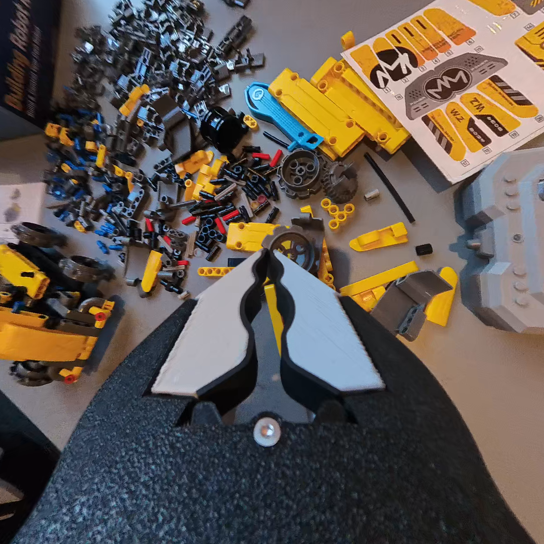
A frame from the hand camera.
Compute the depth of the table located at column 492, row 397 in camera coordinates. Answer in cm. 15.6 cm, roughly.
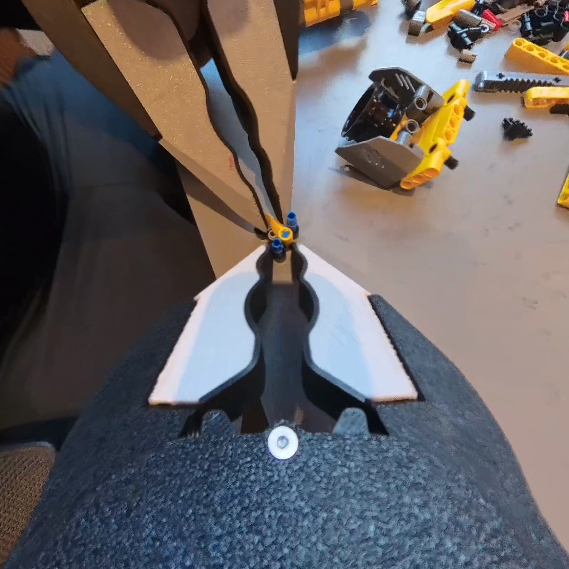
Compute the depth of the point at column 568, row 383 in camera coordinates. Answer in cm. 13.0 cm, roughly.
